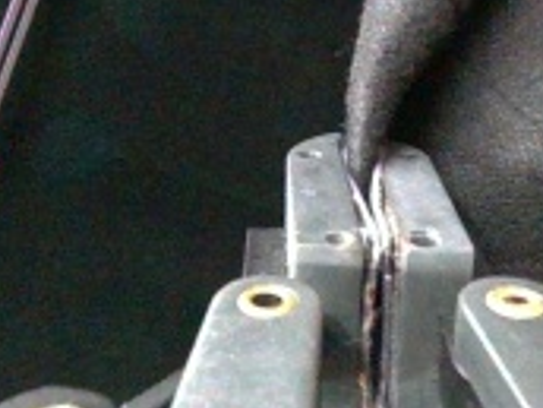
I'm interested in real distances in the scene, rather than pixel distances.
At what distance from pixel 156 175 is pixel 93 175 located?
108 mm

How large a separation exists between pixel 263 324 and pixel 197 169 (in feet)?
3.880

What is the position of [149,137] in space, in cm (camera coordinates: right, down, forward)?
(-21.1, -11.7, 119.9)

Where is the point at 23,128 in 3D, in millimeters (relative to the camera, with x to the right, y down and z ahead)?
(-404, -125, 1127)

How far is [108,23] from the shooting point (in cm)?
112.0

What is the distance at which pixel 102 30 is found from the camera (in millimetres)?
1120

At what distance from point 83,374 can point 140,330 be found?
0.128 meters

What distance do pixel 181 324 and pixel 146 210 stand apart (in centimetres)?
23.9

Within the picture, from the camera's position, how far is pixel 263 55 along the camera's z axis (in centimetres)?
122.2

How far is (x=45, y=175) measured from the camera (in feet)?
3.810

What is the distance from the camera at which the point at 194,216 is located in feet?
4.168

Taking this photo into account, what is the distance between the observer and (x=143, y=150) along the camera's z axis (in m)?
1.203

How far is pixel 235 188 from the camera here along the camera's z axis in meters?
1.279

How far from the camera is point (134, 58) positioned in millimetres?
1151

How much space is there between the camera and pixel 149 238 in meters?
1.255

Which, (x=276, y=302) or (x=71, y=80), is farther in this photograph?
(x=71, y=80)

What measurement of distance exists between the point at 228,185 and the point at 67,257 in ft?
1.014

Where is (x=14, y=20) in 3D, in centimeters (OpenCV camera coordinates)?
(-39.7, -28.3, 105.0)

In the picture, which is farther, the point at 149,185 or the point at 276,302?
the point at 149,185

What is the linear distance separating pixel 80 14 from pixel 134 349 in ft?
2.023
